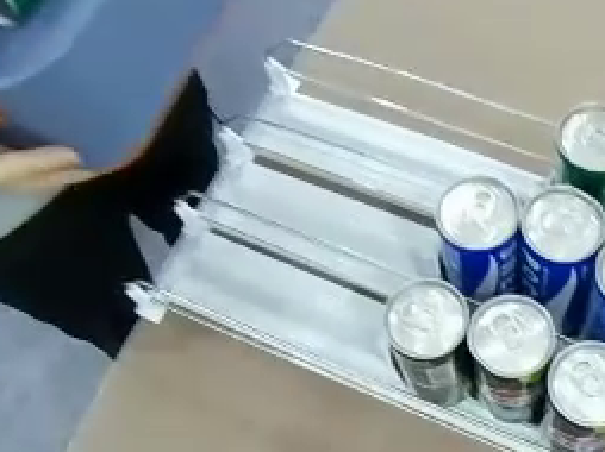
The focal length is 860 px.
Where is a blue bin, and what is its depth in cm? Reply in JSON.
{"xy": [86, 74], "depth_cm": 39.6}
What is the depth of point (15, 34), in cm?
48.1
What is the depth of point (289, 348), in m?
0.64
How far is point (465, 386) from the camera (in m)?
0.58
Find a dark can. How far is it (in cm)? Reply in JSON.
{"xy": [508, 329], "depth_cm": 50.4}
